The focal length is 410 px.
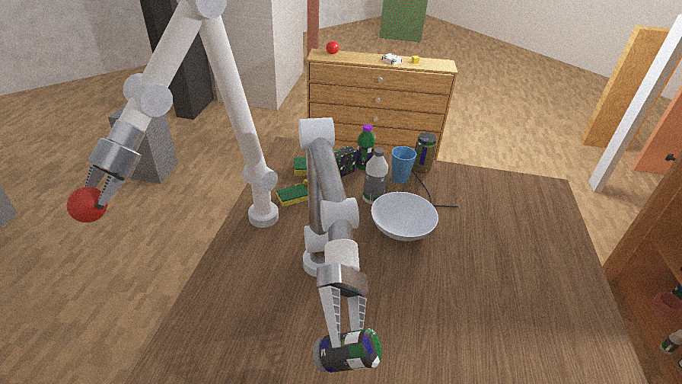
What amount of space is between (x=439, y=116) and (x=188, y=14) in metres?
1.79

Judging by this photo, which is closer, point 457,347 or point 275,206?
point 457,347

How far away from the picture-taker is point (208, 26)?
2.594ft

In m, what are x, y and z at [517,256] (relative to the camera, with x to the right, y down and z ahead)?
(0.498, 0.182, 1.161)

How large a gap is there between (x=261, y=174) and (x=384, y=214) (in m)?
0.40

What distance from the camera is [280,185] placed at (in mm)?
1356

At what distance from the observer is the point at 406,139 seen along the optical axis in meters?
2.46

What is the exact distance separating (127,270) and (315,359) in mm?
1378

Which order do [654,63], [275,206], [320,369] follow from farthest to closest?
[654,63] > [275,206] > [320,369]

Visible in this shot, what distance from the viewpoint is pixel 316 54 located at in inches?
89.81

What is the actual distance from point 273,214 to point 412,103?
1.38 meters

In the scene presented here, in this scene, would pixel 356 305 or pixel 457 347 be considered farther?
pixel 457 347

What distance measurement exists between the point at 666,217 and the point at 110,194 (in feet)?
6.42

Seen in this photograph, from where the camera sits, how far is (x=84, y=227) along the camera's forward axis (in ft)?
6.58

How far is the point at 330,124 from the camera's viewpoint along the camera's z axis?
91.7cm

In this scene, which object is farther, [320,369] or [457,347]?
[457,347]

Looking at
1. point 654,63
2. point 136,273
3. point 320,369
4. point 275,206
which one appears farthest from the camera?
point 654,63

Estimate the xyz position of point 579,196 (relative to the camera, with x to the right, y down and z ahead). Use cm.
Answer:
(139.2, 2.4, 239.5)

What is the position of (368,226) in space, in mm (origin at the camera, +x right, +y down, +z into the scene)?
(81, 103, 1225)

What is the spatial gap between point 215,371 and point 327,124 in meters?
0.58

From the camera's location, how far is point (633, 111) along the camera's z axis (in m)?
2.14

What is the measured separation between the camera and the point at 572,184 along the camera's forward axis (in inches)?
97.62

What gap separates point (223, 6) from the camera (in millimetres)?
778
